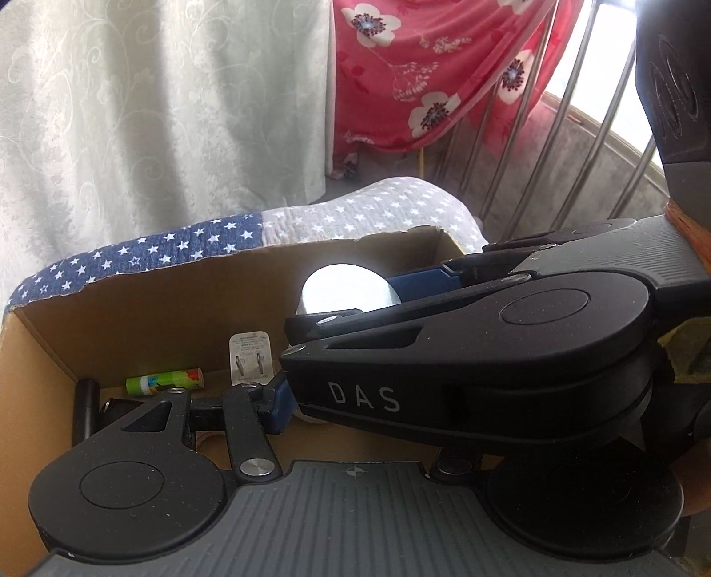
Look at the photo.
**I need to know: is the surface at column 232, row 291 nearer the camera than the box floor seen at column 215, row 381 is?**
Yes

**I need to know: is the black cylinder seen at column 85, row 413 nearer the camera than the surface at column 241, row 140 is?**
Yes

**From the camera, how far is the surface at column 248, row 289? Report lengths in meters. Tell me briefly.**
Looking through the camera, the surface at column 248, row 289 is about 0.20m away.

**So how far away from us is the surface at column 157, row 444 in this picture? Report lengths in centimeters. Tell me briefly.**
The surface at column 157, row 444 has a depth from the camera of 6cm.

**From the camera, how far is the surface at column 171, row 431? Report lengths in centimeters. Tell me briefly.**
The distance from the camera to the surface at column 171, row 431 is 7cm.

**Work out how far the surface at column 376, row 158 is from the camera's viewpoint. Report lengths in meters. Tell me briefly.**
Looking through the camera, the surface at column 376, row 158 is about 1.16m away.

